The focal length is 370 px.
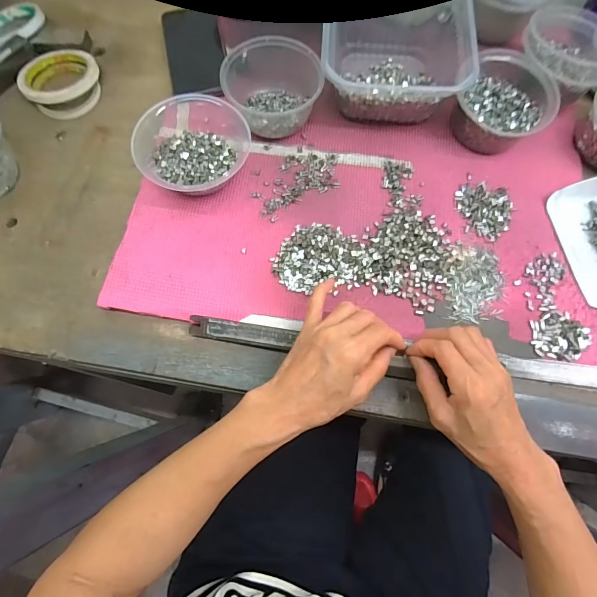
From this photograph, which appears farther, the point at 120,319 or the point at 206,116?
the point at 206,116

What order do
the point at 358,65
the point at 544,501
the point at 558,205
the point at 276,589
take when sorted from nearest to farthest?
the point at 544,501 < the point at 276,589 < the point at 558,205 < the point at 358,65

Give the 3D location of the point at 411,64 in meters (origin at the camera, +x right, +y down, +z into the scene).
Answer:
(0.154, -0.317, 0.503)

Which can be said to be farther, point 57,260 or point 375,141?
point 375,141

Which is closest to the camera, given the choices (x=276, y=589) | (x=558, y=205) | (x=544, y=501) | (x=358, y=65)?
(x=544, y=501)

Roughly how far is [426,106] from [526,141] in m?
0.139

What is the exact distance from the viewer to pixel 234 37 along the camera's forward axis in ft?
1.666

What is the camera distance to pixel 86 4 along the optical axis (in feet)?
1.772

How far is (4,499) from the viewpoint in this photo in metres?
0.436

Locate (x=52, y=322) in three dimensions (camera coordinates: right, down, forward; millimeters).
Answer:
(-258, 25, 388)

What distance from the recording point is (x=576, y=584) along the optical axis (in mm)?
273

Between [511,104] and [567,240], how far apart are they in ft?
0.592

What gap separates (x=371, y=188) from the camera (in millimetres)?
442

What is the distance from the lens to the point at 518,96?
45.2 cm

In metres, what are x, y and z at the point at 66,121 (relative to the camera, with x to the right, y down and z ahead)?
(-0.295, -0.225, 0.471)

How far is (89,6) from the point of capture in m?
0.537

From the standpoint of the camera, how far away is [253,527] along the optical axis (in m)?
0.483

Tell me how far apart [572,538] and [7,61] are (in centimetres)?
77.4

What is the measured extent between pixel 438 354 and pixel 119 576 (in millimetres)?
302

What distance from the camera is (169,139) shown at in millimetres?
433

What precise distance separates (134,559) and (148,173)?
351 millimetres

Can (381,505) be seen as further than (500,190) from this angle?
Yes

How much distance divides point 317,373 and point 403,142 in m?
0.324
